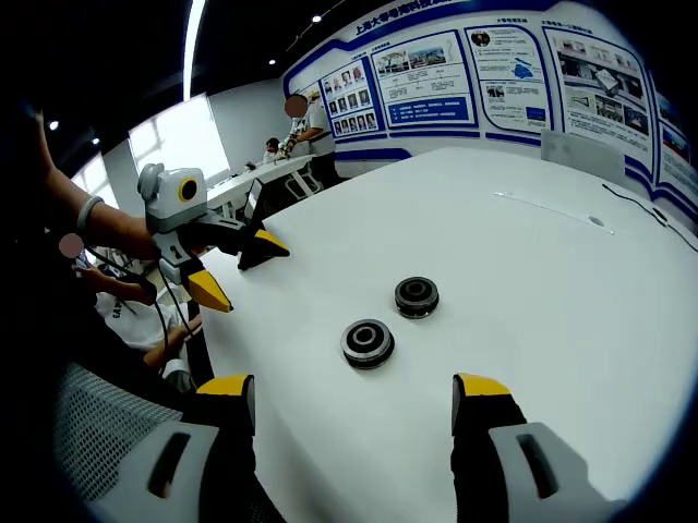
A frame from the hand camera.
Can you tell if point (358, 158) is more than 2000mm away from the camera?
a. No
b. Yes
b. Yes
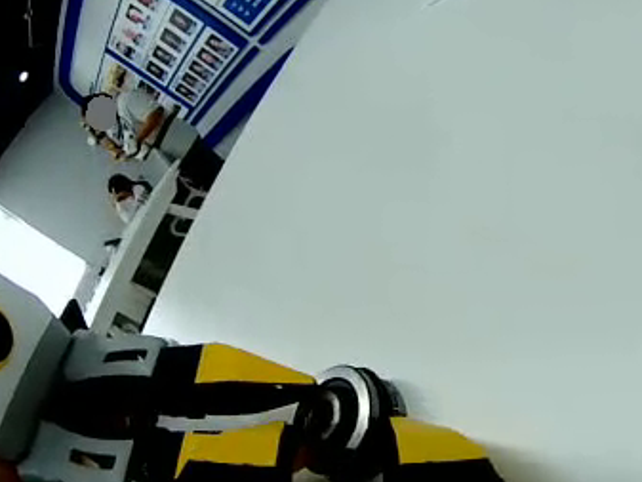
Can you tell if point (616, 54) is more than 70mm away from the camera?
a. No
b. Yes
b. Yes
